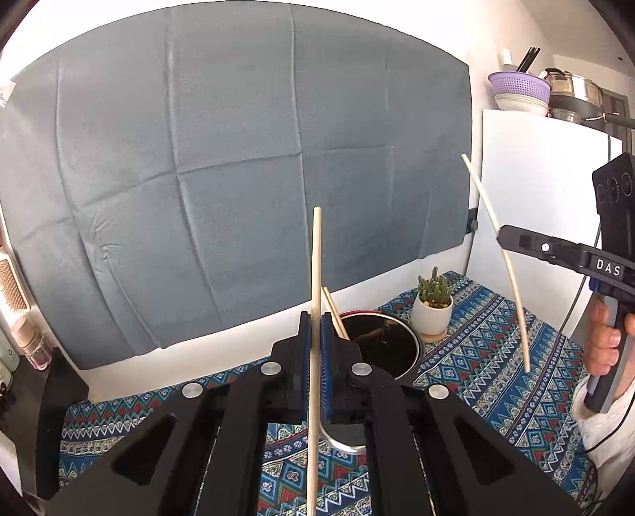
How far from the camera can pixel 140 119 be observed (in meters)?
0.26

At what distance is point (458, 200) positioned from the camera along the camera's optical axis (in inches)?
26.78

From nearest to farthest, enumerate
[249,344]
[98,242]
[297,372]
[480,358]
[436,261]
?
[297,372]
[98,242]
[480,358]
[249,344]
[436,261]

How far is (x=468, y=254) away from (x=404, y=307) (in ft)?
1.69

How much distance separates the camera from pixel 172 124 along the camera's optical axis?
0.28 m

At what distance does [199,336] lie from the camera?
44.3 cm

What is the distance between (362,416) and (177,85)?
425mm

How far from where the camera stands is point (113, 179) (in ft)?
0.88

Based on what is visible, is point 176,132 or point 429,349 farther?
point 429,349

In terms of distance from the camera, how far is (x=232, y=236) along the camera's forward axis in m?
0.40

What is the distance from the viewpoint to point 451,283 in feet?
1.91

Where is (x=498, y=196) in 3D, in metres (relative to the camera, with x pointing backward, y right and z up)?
(-0.663, 0.609, 0.205)

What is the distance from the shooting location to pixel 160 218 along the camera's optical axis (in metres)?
0.33

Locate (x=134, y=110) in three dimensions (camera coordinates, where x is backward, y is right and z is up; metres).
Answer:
(-0.244, -0.267, 0.217)

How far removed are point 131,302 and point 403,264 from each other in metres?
0.64

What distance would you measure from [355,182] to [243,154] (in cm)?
22.5

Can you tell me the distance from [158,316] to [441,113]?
2.623ft

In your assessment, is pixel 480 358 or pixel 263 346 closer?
pixel 480 358

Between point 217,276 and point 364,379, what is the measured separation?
1.285ft

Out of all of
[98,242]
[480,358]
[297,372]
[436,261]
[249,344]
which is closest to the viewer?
[297,372]

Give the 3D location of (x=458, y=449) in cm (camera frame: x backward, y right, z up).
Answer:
(-4.1, 3.6, -4.8)

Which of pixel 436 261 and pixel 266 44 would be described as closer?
pixel 266 44

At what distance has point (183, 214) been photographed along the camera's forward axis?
0.35m
